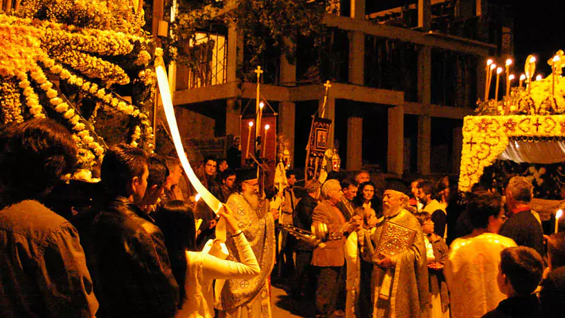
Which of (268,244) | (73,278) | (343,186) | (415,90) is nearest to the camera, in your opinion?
(73,278)

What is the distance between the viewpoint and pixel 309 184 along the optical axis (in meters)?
9.66

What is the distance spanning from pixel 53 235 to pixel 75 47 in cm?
147

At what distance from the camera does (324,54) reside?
21.1 metres

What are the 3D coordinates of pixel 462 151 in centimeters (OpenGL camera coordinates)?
(313, 14, -1072)

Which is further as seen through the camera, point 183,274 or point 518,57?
point 518,57

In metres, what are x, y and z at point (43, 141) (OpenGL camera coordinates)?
(-0.83, 0.06, -2.19)

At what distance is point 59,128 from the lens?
2280 millimetres

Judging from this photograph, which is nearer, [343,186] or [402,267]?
[402,267]

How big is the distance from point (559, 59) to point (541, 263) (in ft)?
27.6

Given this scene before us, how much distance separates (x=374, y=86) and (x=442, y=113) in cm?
354

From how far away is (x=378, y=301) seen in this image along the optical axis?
561 cm

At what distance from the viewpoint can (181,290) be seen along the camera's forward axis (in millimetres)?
3330

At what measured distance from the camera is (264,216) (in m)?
7.22

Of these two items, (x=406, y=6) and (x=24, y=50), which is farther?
(x=406, y=6)

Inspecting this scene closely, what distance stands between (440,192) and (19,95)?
6.30 meters

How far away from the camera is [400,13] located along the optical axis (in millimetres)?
24951

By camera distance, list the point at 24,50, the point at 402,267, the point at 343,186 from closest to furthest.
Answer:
the point at 24,50
the point at 402,267
the point at 343,186

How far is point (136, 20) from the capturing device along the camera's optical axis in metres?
3.60

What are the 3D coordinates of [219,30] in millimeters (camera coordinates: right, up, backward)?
(-2124, 4340, -21040)

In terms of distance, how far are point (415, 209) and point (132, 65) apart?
4.81 meters

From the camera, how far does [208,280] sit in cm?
352

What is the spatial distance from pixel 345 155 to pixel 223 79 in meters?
5.51
